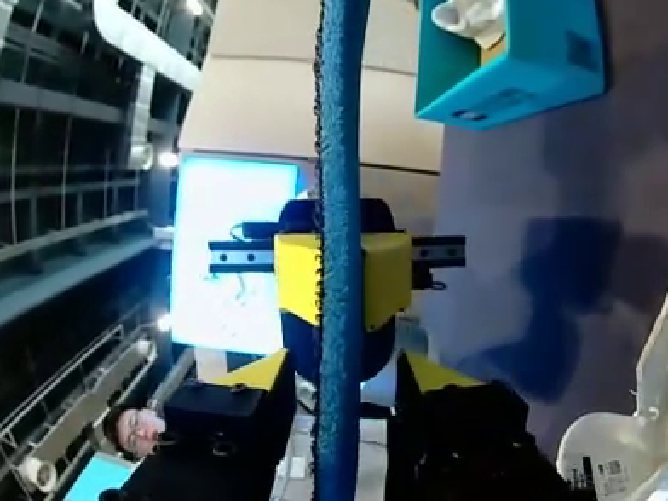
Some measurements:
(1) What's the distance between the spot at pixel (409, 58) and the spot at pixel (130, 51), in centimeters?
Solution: 387.2 cm
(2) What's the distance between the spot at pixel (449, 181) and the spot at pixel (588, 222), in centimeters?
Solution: 49.9 cm
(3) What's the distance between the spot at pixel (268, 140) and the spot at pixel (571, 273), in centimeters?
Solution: 175.9 cm
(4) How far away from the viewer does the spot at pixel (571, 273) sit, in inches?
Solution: 14.5 in
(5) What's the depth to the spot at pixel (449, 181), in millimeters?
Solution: 819 mm
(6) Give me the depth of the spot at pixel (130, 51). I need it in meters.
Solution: 3.656 m
